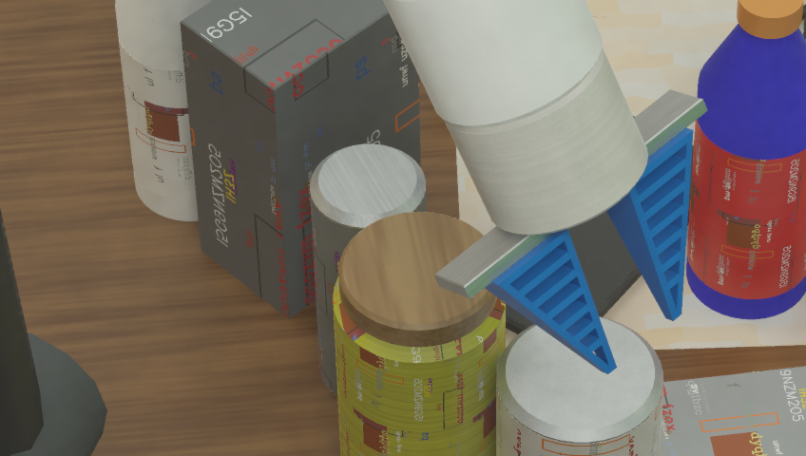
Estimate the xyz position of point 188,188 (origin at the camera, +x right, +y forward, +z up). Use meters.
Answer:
(-0.107, 1.683, 0.020)

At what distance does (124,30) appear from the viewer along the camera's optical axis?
1.622 m

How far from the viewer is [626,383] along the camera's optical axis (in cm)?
147.8

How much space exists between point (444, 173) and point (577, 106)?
549mm

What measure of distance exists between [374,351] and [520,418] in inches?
2.76

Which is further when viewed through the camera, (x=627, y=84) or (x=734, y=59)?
(x=627, y=84)

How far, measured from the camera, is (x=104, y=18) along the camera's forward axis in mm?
1803

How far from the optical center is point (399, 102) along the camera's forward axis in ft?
5.313

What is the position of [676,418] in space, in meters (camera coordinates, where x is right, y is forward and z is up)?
(0.129, 1.585, -0.090)

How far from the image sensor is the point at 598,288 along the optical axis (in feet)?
5.423

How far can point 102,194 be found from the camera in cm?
171.4

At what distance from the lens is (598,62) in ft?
3.883

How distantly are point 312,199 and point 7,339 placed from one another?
0.202 meters

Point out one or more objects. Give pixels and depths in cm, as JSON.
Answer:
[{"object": "jar", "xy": [414, 343], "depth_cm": 146.2}]

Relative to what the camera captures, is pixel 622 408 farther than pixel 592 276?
No

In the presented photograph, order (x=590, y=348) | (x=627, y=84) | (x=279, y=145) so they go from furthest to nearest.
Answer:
(x=627, y=84), (x=279, y=145), (x=590, y=348)

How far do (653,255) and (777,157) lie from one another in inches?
13.41

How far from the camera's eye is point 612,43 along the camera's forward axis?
1.783 m
